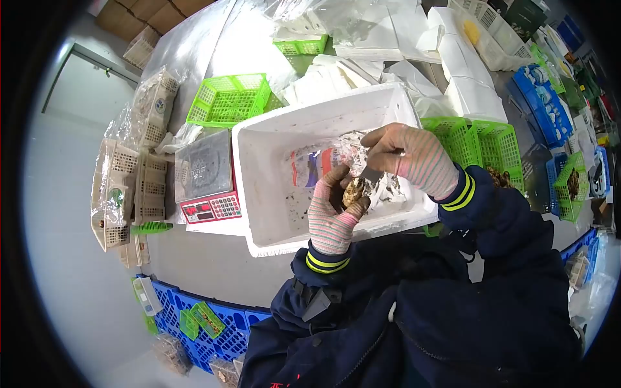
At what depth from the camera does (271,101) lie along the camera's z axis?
68.5 cm

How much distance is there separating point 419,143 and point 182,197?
2.483 feet

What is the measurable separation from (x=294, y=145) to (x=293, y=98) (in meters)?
0.20

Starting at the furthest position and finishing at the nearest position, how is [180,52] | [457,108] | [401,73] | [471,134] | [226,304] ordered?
[226,304] → [180,52] → [401,73] → [457,108] → [471,134]

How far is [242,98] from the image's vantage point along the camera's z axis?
70.2 cm

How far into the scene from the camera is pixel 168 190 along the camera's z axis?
735 mm

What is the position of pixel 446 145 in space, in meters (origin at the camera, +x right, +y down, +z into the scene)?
(0.419, -0.167, 0.584)

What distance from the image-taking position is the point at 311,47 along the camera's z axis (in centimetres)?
62.0

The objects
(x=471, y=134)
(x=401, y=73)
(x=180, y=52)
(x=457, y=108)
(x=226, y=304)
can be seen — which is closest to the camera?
(x=471, y=134)

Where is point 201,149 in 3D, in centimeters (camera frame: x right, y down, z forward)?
(-44.2, -15.8, 60.0)

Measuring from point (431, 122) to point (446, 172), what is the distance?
398 mm

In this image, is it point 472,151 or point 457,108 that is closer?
point 472,151

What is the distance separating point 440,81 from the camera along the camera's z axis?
1.943ft

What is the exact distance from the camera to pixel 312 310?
0.24 metres

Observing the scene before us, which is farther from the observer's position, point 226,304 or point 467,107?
point 226,304

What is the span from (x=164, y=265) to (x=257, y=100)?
1.95 m

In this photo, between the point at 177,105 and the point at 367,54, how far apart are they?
97.0 centimetres

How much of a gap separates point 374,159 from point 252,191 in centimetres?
30.8

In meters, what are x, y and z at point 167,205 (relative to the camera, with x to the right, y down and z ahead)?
(-0.755, 0.057, 0.729)

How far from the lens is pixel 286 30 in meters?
0.61

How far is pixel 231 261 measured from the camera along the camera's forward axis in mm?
1403

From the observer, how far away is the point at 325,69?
2.057 feet

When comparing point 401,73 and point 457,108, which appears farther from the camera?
point 401,73
